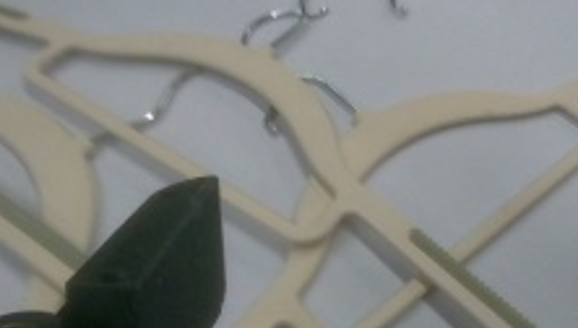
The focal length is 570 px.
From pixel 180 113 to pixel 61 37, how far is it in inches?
3.02

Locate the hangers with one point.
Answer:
(324, 162)

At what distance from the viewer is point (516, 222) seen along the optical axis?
20.0 centimetres

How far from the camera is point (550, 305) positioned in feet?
0.590

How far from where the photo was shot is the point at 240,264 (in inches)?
7.73

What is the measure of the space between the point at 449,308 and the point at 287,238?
6.0cm

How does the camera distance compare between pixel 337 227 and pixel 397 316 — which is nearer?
pixel 397 316

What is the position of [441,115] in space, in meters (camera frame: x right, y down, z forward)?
(0.064, -0.020, 0.233)

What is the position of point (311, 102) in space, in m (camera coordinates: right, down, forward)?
(0.010, -0.026, 0.241)

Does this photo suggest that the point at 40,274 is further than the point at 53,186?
No

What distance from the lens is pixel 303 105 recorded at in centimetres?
24.0

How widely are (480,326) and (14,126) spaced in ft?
0.637

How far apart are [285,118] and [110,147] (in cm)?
7.0

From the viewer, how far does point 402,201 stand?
209mm

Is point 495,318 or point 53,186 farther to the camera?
point 53,186

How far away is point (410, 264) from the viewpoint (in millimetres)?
192

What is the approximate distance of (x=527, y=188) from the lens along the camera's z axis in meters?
0.209

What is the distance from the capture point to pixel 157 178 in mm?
221
